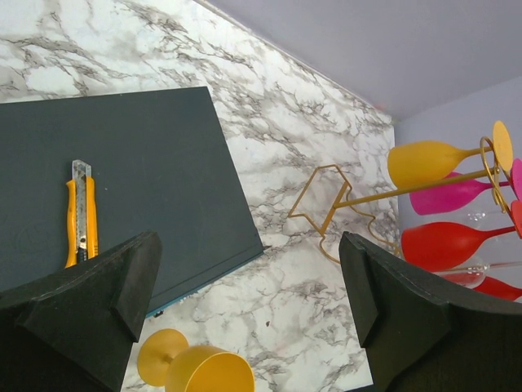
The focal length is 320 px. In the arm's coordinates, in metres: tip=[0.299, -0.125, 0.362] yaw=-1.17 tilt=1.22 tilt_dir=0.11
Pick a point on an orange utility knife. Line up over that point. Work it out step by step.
Orange utility knife: pixel (82, 224)
Spot straight below the gripper: (93, 266)
Offset right in the picture ≈ -0.027 m
Offset up in the picture ≈ 0.043 m
Picture right, in the arm's axes = (cos(yaw), sin(yaw)) = (cos(-1.17), sin(-1.17)) = (0.390, -0.921)
Picture up, in the arm's axes = (-sin(yaw), cos(yaw)) = (0.921, 0.390)
Move = offset right × picture right + offset up × picture up = -0.027 × (0.390, -0.921) + 0.043 × (0.921, 0.390) = (0.029, 0.042) m
New position = tip + move = (0.299, -0.125) + (0.029, 0.042) = (0.328, -0.083) m
Length of the move = √(0.029² + 0.042²) = 0.051 m
Lined up already (within 0.02 m)? 0.051 ≥ 0.02, so no
